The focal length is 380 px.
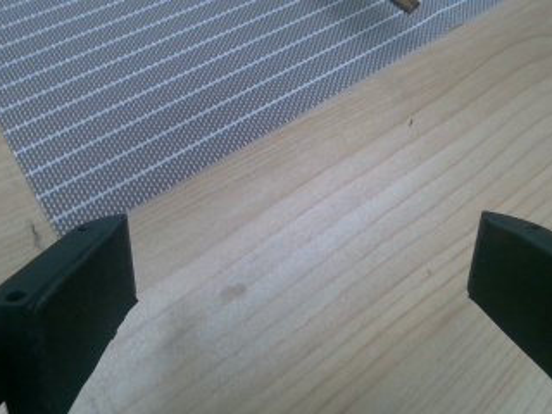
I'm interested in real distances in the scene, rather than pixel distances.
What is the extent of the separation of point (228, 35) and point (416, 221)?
0.432 ft

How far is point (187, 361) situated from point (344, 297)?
0.062m

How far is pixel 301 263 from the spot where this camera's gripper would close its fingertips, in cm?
3.7

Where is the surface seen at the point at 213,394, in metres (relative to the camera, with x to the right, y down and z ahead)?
(-0.021, 0.064, 0.126)

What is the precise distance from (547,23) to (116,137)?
24.3 cm

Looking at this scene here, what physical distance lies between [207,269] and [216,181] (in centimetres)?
3.8

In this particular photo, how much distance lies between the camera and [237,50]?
0.190 metres

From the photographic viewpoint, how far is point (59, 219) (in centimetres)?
14.6

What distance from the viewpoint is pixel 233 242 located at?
0.487ft

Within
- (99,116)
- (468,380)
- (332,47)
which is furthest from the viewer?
(332,47)

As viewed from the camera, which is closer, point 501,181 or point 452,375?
point 452,375

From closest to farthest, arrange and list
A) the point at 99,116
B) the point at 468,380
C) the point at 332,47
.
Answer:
the point at 468,380 < the point at 99,116 < the point at 332,47

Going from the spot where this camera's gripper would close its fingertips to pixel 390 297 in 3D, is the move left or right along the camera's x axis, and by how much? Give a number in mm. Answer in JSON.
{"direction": "right", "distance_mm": 38}

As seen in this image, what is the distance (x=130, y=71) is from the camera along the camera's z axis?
0.179 meters

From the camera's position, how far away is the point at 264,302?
14.0 centimetres

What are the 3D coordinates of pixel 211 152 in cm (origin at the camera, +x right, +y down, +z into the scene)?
(-2.9, -2.4, 16.4)

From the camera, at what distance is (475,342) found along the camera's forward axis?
0.460 feet

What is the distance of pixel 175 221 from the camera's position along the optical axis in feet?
0.492

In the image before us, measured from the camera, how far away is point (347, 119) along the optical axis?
0.583 ft

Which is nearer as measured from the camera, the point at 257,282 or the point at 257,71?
the point at 257,282

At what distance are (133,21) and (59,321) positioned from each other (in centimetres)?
17.9

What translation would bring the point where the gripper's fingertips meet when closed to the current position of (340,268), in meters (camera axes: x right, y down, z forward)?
(0.020, 0.017, 0.034)

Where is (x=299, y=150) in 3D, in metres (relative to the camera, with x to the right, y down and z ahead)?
(0.010, -0.025, 0.168)

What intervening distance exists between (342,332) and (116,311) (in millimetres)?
84

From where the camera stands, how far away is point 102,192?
0.500 ft

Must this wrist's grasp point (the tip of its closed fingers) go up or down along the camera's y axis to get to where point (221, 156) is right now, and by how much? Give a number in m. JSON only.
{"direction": "up", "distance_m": 0.030}

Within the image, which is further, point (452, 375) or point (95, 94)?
point (95, 94)
